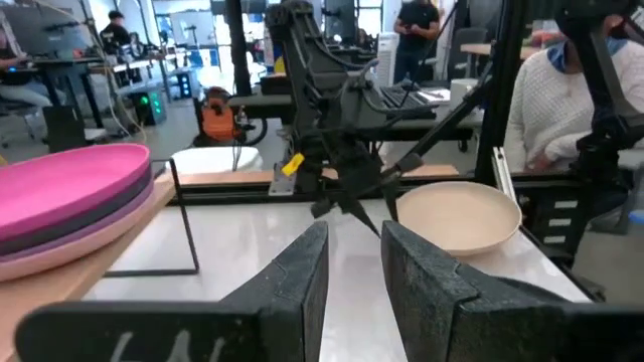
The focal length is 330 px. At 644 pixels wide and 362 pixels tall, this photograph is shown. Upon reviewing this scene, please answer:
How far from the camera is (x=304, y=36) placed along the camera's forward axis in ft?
1.728

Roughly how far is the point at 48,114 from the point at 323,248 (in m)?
4.023

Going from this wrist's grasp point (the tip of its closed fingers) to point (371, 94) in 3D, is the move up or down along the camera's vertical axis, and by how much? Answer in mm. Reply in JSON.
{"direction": "up", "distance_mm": 139}

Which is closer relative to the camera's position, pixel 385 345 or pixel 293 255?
pixel 293 255

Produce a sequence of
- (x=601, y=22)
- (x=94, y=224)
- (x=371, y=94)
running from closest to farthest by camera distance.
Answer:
(x=94, y=224) → (x=371, y=94) → (x=601, y=22)

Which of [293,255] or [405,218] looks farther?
[405,218]

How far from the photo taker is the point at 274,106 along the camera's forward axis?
92.0 cm

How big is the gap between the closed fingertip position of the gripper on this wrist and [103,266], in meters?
0.261

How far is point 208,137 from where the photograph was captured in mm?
3309

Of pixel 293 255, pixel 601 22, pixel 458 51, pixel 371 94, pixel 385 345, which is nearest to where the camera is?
pixel 293 255

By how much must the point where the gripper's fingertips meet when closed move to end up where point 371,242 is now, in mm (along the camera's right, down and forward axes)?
(65, 75, 414)

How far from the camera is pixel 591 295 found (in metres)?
0.395

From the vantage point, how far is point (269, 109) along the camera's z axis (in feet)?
3.041

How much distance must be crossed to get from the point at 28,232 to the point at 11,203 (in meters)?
0.124

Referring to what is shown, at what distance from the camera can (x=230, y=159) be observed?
4.761 ft

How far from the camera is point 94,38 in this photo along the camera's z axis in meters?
3.190

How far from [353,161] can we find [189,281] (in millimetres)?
287

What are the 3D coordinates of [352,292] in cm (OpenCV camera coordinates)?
(3.7, 14.2, 42.8)

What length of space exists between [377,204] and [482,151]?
22.9cm

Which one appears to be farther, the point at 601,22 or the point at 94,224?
the point at 601,22

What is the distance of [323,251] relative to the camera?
0.282 ft

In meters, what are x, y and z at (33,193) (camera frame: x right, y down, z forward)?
(-0.291, 0.009, 0.322)

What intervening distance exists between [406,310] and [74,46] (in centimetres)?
417.9

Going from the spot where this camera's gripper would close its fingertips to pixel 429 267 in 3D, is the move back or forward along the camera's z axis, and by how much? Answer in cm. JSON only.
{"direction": "back", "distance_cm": 3.8}

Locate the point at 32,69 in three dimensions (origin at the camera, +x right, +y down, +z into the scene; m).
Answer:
(-2.719, -1.065, 3.005)

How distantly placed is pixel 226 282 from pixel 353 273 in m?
0.178

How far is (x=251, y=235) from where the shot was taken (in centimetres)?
55.3
